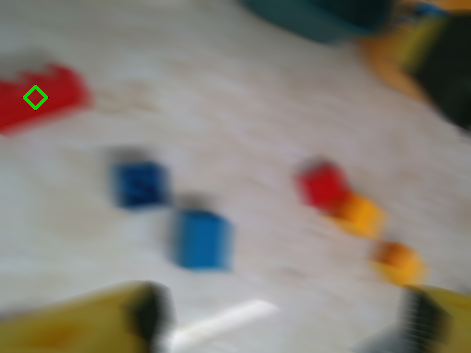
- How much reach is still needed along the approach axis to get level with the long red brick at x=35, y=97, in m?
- About 0.140 m.
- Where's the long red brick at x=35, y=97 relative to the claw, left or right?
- Left.
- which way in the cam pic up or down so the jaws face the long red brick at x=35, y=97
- Up.
